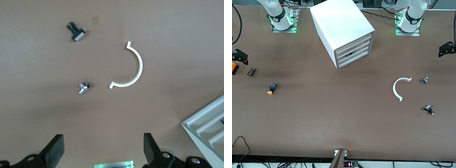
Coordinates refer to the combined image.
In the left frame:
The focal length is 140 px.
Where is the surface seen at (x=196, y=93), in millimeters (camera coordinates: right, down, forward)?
(362, 33, 582)

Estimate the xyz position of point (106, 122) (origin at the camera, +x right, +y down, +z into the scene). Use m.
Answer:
(-0.030, 0.164, 0.598)

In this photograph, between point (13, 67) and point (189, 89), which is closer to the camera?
point (13, 67)

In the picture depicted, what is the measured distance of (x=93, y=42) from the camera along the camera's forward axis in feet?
1.703

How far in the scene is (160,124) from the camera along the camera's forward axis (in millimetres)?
610

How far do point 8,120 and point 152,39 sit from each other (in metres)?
0.691

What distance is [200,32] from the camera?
0.524 m

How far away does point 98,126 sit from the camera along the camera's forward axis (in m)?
0.601

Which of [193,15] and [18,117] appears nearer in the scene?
[193,15]

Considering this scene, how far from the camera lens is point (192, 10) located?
0.506m

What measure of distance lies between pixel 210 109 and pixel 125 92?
0.371m

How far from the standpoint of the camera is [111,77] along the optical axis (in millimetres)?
553

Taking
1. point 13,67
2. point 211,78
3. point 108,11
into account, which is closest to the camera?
point 108,11

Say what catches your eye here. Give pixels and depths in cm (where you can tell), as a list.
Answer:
- white half ring (140, 65)
- cabinet (206, 129): 52.0 cm

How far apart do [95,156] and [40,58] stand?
1.634 feet

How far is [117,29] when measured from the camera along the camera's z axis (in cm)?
51.1

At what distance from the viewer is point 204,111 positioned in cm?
58.0

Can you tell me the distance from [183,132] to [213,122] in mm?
141
